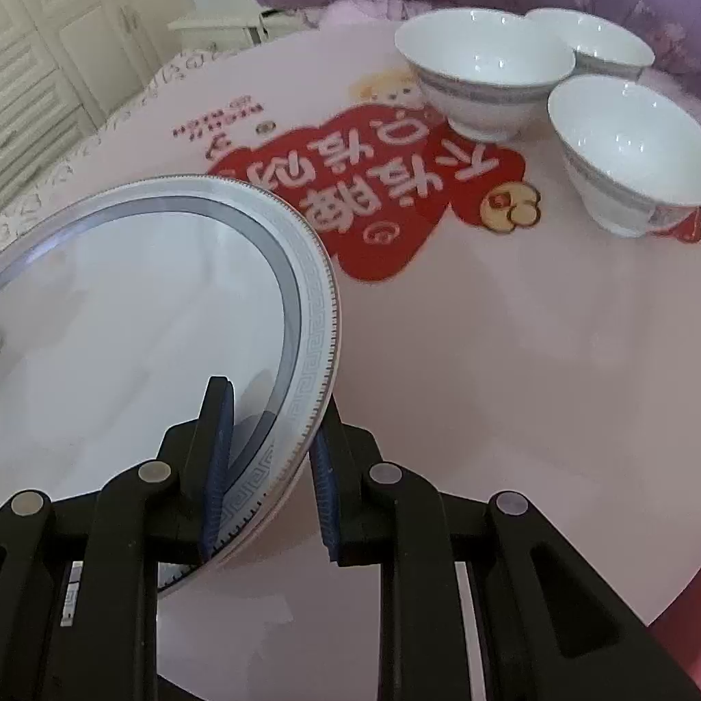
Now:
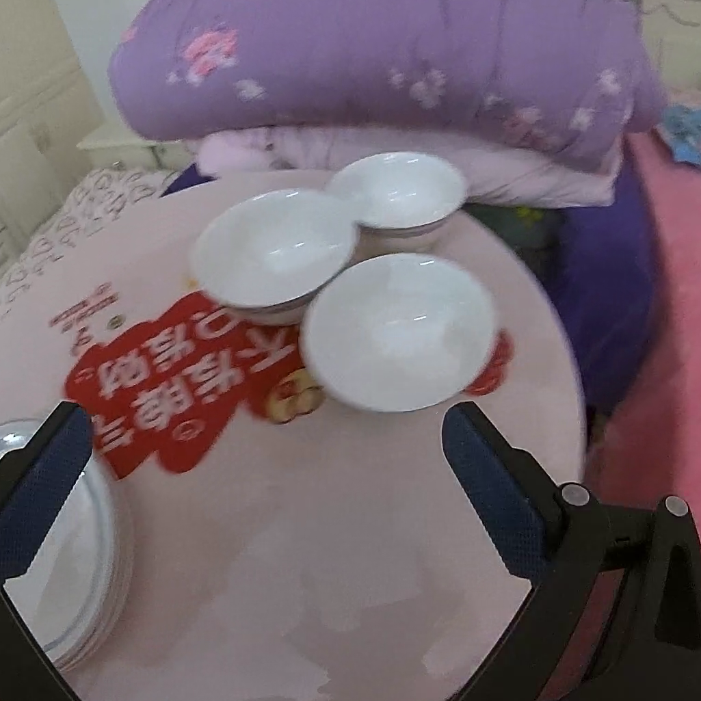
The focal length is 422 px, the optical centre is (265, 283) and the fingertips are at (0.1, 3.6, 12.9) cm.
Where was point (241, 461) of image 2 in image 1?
[463, 269]
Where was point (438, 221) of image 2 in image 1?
[641, 69]
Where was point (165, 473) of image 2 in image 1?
[356, 280]
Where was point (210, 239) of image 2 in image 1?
[412, 32]
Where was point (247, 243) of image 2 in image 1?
[449, 45]
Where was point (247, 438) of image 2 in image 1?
[464, 245]
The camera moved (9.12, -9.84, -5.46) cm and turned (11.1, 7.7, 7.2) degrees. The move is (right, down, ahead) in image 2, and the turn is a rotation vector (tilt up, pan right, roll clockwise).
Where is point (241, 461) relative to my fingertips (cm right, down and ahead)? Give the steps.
Same point in image 1: (463, 269)
Lens distortion: too large to triangulate
Depth by eye: about 27.0 cm
Right of the camera: about -1.6 cm
Down from the camera: about 12.2 cm
Offset = (right, down, depth) - fingertips = (-1.6, 12.2, 27.0) - (0.1, 3.6, 12.9) = (-1.7, 8.6, 14.1) cm
If I closed now, would that point be between the fingertips? no
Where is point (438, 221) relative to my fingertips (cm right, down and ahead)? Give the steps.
Same point in image 1: (641, 69)
Lens distortion: too large to triangulate
Depth by eye: about 29.5 cm
Right of the camera: about 13.0 cm
Down from the camera: about -4.7 cm
Offset = (right, down, depth) - fingertips = (13.0, -4.7, 29.5) - (0.1, 3.6, 12.9) = (12.9, -8.3, 16.6) cm
If I closed now, would that point be between the fingertips? no
